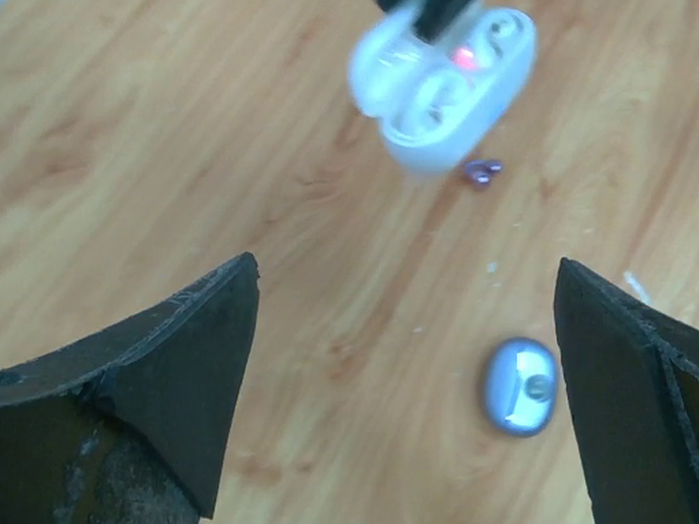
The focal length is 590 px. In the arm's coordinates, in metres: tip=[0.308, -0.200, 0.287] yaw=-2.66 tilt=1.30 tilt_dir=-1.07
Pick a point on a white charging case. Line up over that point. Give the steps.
White charging case: at (437, 92)
Going straight down, the gripper lands at: (422, 387)
Error right in the picture ≈ 0.008 m
Error up in the picture ≈ 0.058 m
Picture right, in the arm's axes = (cos(yaw), sin(yaw)) = (cos(-2.66), sin(-2.66)) = (-0.886, -0.463)
Picture up, in the arm's axes = (-sin(yaw), cos(yaw)) = (0.463, -0.886)
Move = error right × picture right + error up × picture up = 0.008 × (-0.886, -0.463) + 0.058 × (0.463, -0.886) = (0.020, -0.055) m
Target = tip + move = (0.308, -0.200) + (0.020, -0.055) = (0.328, -0.255) m
Distance to move = √(0.020² + (-0.055)²) = 0.059 m
Already lined up (within 0.02 m)? 0.059 ≥ 0.02, so no
